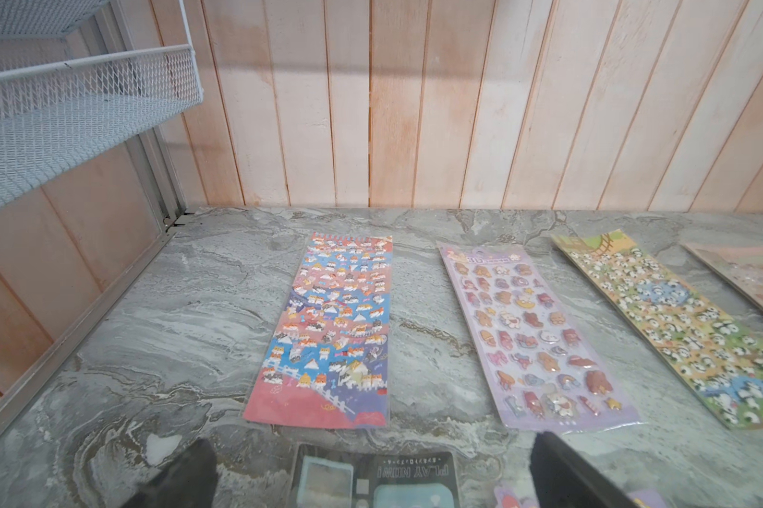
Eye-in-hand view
Tool frame: the dark-headed sheet located at (373, 500)'s up/down offset from the tool axis? No need to be exact. Don't use digits.
=> Down one hundred millimetres.
Forward gap along the gripper's axis between gripper tips and the dark-headed sheet located at (373, 500)? No need to be exact. Don't use digits.
=> Forty-two millimetres.
